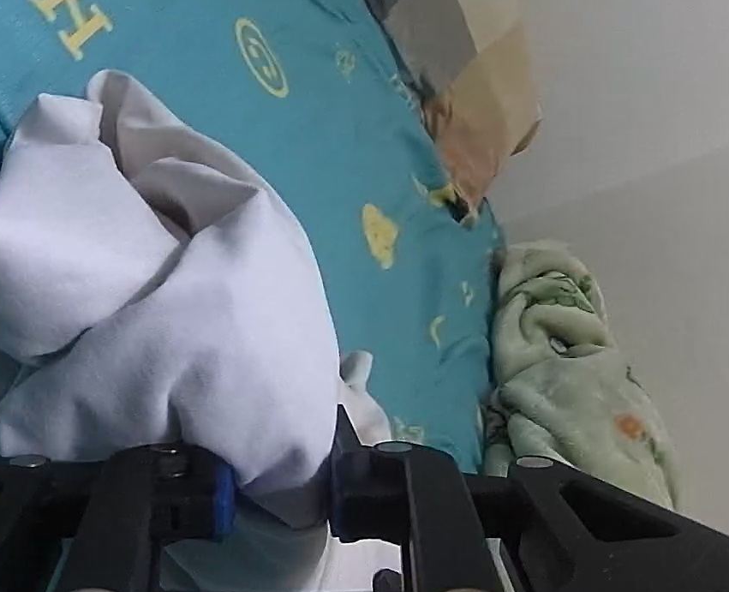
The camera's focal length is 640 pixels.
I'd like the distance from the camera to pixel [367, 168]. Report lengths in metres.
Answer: Approximately 0.647 m
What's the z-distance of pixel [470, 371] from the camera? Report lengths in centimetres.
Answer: Approximately 84.7 cm
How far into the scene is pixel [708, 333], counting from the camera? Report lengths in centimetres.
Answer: Approximately 117.6 cm
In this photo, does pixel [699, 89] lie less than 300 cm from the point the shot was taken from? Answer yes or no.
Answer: Yes
